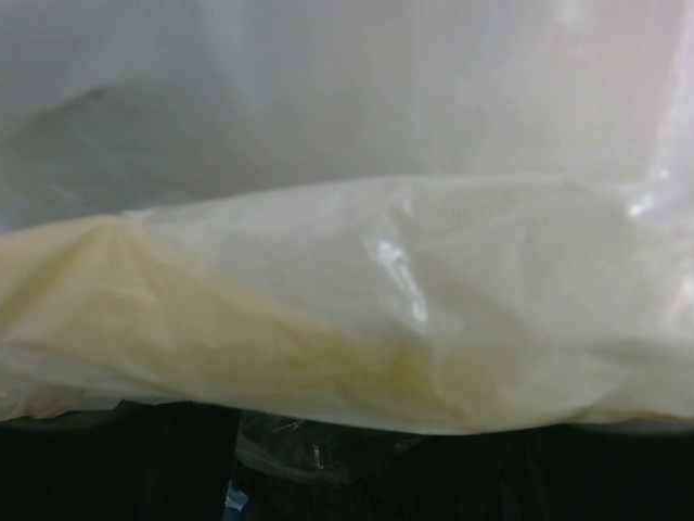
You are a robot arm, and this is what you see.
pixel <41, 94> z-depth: 16 cm
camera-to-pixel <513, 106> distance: 16 cm
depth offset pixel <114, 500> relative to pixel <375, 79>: -10 cm
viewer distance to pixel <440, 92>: 16 cm
